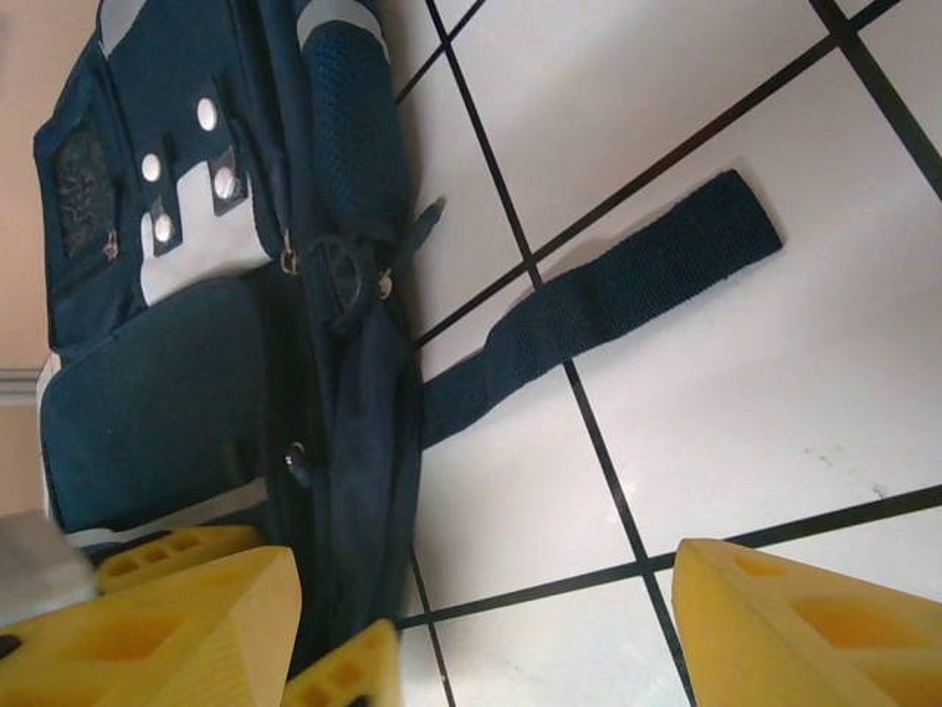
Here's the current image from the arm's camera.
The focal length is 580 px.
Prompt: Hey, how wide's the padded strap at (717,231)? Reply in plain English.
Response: I'd put it at 2.4 cm.

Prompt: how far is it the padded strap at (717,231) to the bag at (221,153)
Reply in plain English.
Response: About 22.4 cm.

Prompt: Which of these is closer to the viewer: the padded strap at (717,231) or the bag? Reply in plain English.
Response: The padded strap sits closer.

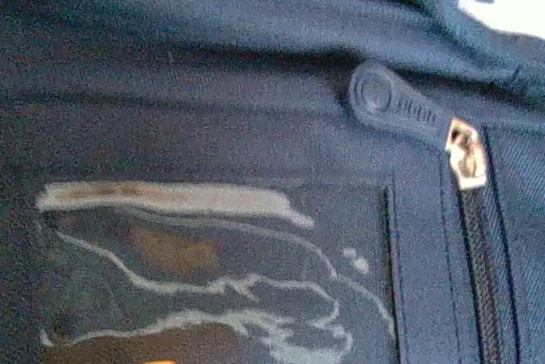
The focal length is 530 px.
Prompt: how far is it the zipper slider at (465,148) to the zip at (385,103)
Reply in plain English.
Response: About 2.6 cm.

